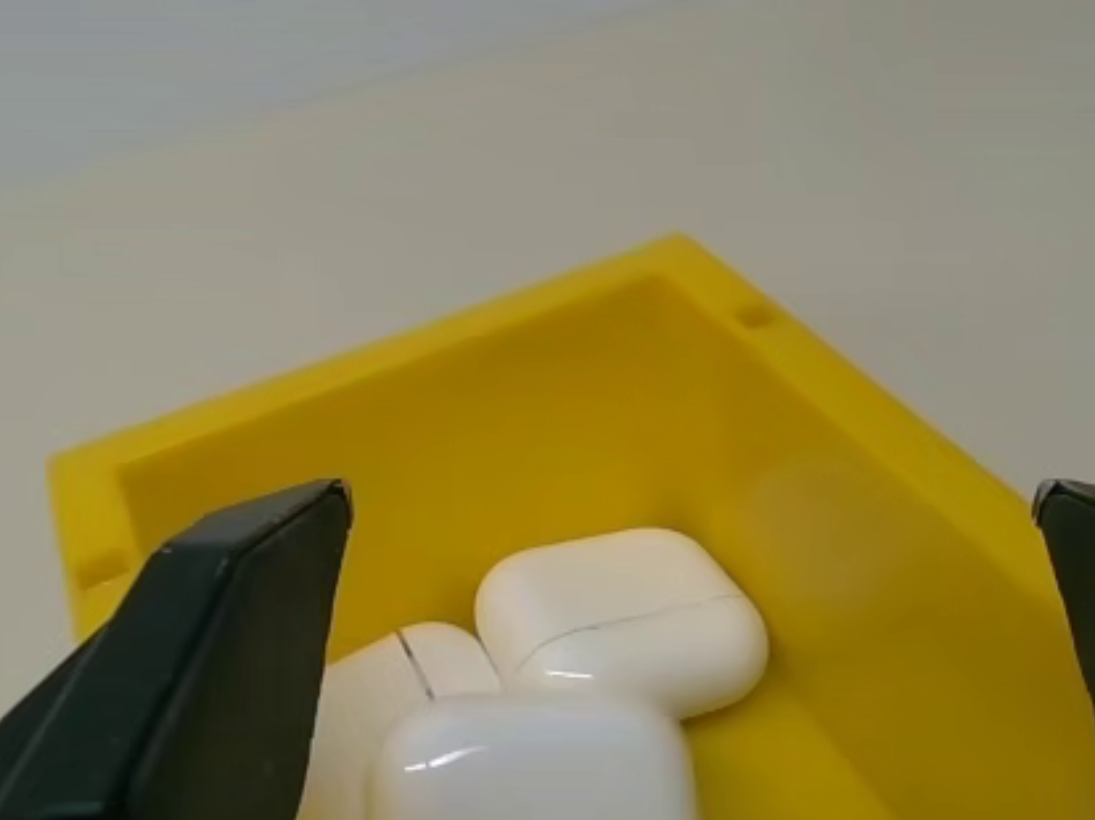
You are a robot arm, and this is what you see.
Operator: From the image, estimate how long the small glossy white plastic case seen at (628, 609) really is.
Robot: 5.5 cm
